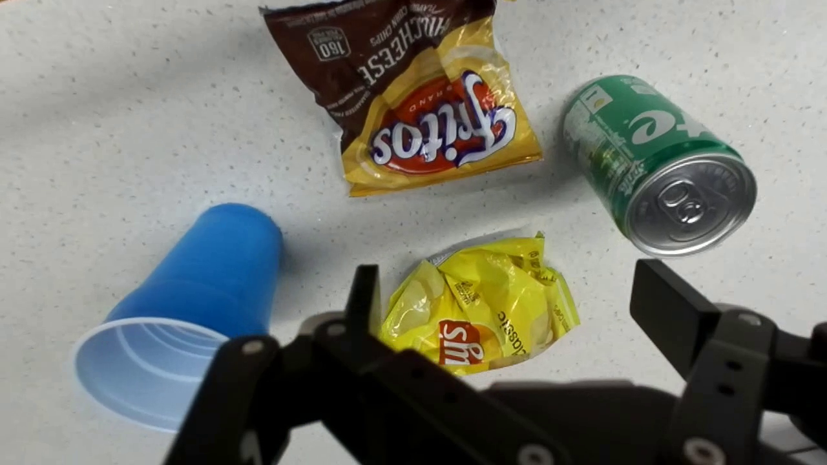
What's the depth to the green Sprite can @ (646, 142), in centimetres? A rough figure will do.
About 21 cm.
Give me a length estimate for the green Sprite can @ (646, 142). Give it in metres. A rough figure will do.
Estimated 0.11 m.
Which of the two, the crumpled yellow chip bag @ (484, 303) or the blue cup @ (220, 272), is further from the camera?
The crumpled yellow chip bag, I'd say.
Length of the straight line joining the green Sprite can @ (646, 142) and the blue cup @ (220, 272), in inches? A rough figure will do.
9 in or so.
